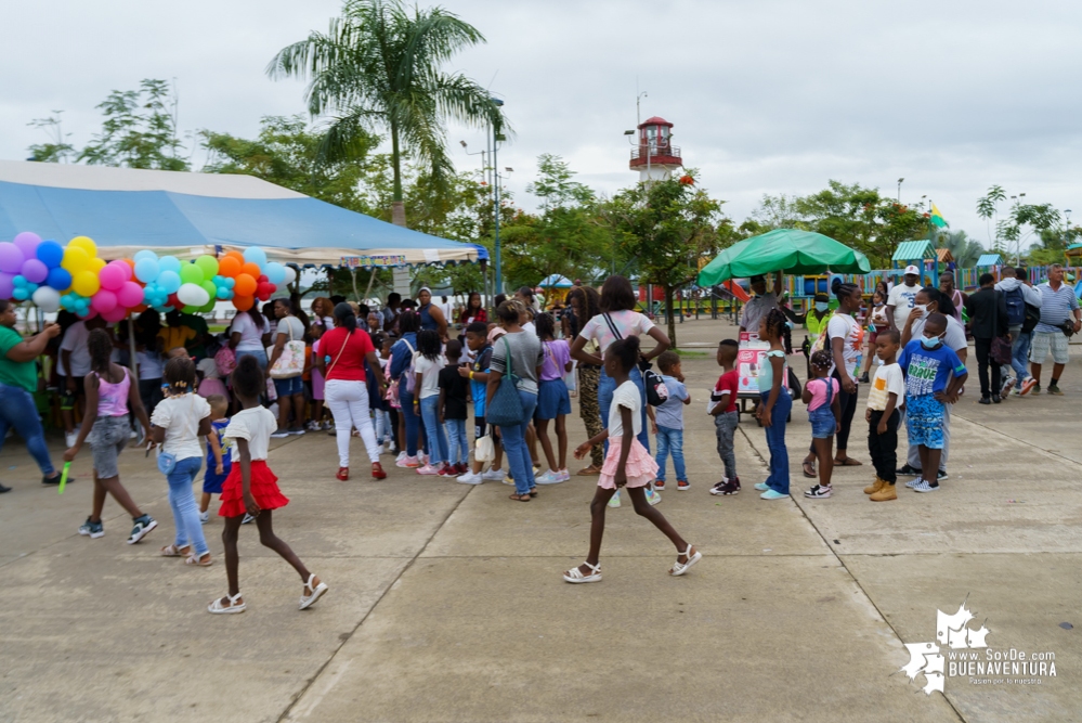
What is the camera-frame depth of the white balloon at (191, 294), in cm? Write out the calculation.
Edge pixels: (176, 294), (209, 295)
Real size parallel to the image plane ≈ 37.3 cm
Size in the image = √((209 − 176)² + (295 − 294)²) = 33 px
Focal length ≈ 860 px
Distance = focal length × real size ÷ size in the image = 860 × 37.3 ÷ 33 = 972.1 cm
